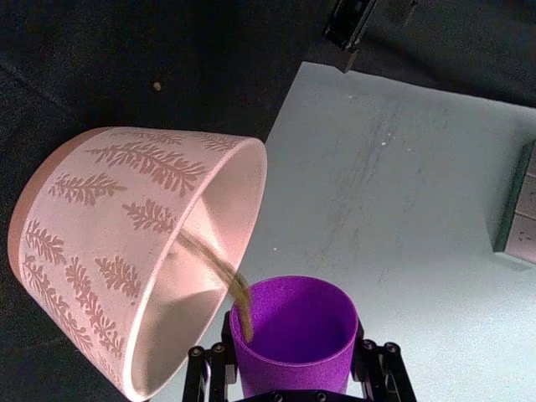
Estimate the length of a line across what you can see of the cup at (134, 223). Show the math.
True size ≈ 9.9 cm
Opposite edges: (71, 340), (184, 131)
Size in pixels = √((184 - 71)² + (340 - 131)²) = 238 px
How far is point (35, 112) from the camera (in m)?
0.134
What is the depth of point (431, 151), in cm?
74.6
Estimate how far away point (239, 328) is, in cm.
14.8
